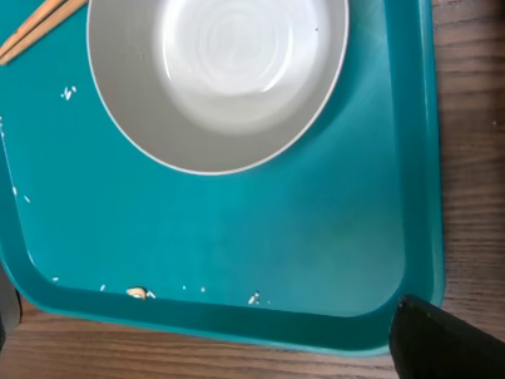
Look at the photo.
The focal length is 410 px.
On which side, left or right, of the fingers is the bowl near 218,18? right
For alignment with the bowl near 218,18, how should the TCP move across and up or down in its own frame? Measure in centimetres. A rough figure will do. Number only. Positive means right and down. (1, -5)
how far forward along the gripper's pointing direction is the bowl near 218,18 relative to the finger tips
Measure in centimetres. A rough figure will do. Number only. 15
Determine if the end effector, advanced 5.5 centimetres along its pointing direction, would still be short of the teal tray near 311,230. Yes.
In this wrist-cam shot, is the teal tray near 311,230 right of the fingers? Yes.
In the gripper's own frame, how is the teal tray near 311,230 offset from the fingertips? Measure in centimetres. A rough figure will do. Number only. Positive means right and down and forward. (6, 5, 11)
